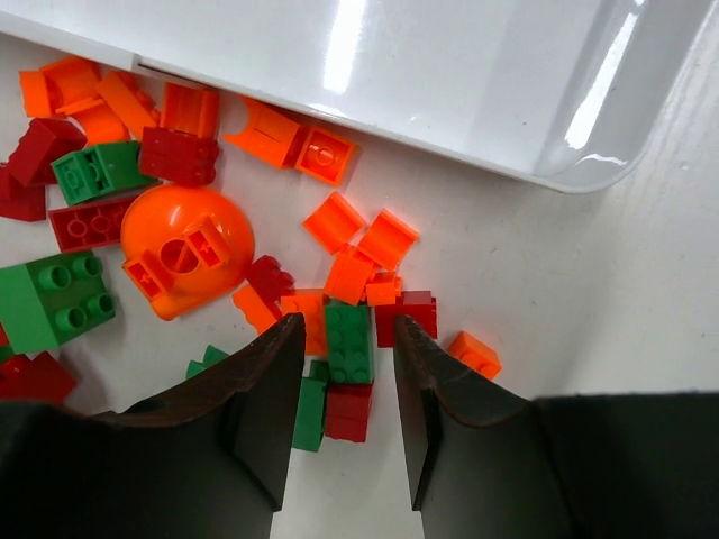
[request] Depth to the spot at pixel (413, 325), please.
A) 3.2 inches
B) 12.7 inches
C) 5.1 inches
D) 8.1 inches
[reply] C)
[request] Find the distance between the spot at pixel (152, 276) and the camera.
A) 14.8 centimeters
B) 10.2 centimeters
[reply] A)
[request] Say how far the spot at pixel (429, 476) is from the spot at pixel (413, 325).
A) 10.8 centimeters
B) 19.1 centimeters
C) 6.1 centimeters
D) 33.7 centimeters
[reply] C)
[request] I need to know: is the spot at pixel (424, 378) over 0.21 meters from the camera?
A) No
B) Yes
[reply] A)
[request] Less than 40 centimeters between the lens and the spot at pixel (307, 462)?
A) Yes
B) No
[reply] A)
